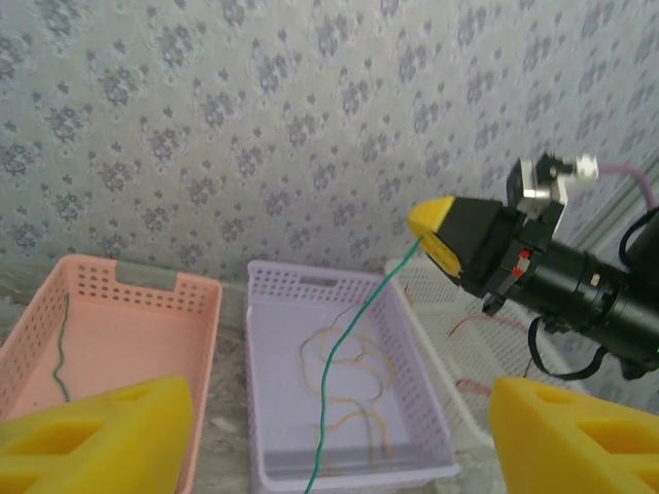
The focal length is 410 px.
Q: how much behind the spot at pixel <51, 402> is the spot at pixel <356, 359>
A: 0.205 metres
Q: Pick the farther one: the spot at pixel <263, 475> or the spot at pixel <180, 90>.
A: the spot at pixel <180, 90>
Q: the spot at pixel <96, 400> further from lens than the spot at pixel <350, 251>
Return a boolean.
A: false
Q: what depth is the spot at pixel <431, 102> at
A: 0.583 metres
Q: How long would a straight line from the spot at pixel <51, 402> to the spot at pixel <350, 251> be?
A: 0.490 metres
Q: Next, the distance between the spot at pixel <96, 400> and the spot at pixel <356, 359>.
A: 0.617 metres
